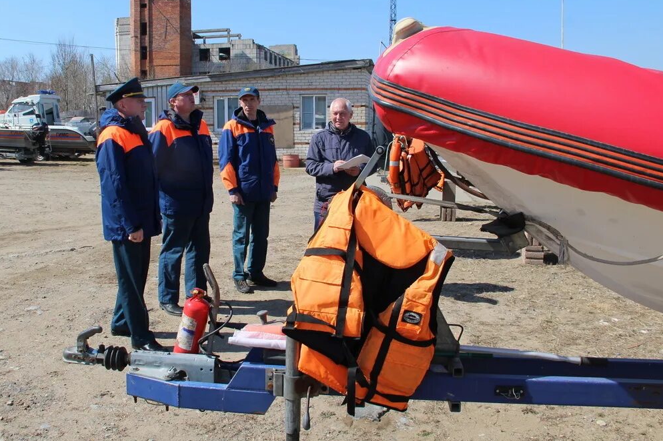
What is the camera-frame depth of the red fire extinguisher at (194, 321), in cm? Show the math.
Edge pixels: (201, 289), (186, 353)
True size parallel to the image plane ≈ 32.5 cm
Size in pixels = √((201 - 186)² + (353 - 289)²) = 66 px
Focal length ≈ 590 px
Depth = focal length × true size / size in pixels = 590 × 32.5 / 66 = 290.5 cm
